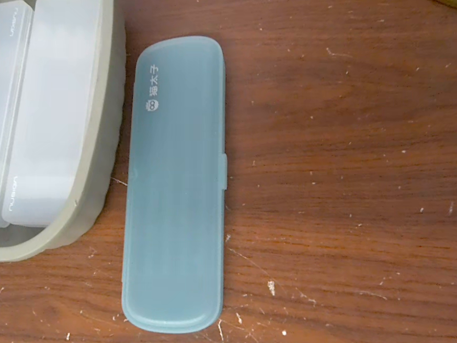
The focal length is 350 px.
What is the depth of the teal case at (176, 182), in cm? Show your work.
Physical size ≈ 21.8 cm
Opposite edges: (171, 333), (181, 37)
Size in the image = sqrt((181 - 171)^2 + (333 - 37)^2) = 296 px
Depth = focal length * physical size / size in the image = 350 * 21.8 / 296 = 25.8 cm
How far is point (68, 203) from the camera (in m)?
0.229
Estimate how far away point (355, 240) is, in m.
0.246
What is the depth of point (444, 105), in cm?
24.9
